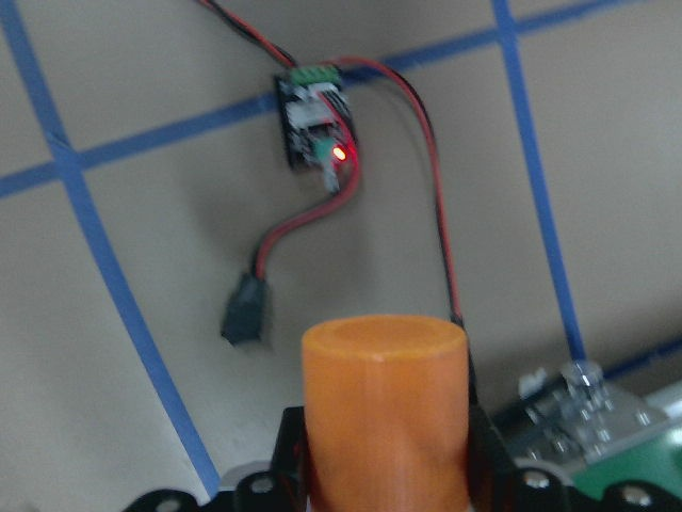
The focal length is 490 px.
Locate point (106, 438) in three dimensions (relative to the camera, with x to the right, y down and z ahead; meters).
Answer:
(-0.121, 0.092, 0.252)

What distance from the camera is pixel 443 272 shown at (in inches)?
10.69

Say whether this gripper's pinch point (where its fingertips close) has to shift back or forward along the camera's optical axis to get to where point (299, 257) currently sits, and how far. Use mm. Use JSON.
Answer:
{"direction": "forward", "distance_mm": 96}

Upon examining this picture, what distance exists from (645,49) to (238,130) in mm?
229

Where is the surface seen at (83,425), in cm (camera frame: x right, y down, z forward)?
(-13.1, 8.4, 24.9)

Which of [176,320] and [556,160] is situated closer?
[176,320]

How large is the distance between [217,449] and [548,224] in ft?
0.719

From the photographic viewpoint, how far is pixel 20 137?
0.227 m

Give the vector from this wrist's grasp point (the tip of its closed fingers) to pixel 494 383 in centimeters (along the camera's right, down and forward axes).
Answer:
(7.5, 1.5, 12.7)

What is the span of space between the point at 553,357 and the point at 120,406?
241 millimetres

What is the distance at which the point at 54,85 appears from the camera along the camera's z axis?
229 mm

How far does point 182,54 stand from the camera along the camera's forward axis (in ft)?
0.780

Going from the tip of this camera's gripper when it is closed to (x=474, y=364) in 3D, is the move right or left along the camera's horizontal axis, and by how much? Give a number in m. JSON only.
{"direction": "right", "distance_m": 0.062}

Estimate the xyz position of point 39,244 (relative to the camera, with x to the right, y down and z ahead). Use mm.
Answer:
(-144, -6, 234)

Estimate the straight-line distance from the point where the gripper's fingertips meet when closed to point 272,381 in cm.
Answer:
11.4

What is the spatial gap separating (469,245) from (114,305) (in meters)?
0.186

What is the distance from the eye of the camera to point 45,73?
0.227 metres

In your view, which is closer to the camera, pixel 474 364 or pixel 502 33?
pixel 502 33

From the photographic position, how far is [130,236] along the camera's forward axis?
241 mm

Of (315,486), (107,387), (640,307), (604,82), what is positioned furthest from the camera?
(640,307)

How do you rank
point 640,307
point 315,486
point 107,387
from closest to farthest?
point 315,486 → point 107,387 → point 640,307

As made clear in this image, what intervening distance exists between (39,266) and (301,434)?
17.3 cm

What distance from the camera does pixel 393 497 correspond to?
118 millimetres

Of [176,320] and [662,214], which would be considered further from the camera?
[662,214]

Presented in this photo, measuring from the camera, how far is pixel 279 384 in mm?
263

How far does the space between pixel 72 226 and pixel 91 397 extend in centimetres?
8.6

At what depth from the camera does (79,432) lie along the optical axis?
24.9cm
